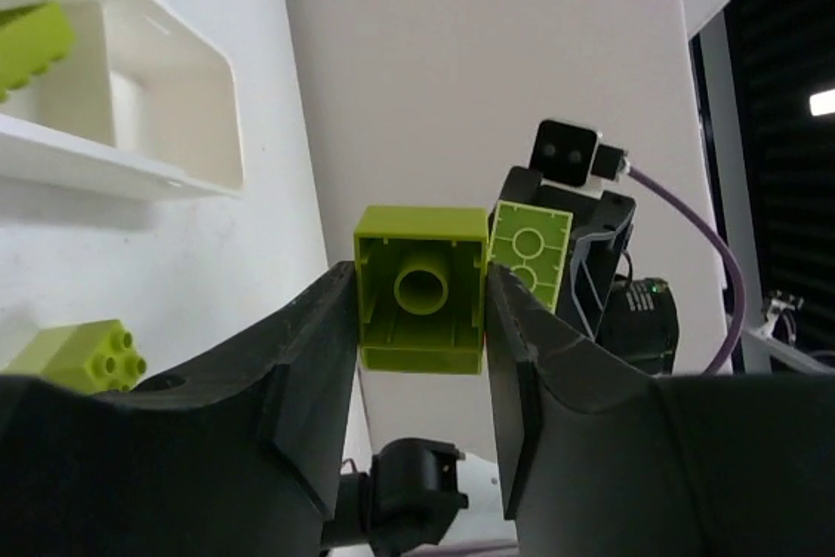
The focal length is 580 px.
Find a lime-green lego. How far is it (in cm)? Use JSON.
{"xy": [418, 254], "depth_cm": 14.0}
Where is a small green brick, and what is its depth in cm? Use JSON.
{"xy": [89, 357], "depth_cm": 24.3}
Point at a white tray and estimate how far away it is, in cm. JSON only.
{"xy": [129, 119], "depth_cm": 35.8}
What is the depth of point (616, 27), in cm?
80.8
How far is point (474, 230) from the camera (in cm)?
13.6
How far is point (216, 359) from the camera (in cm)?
8.4
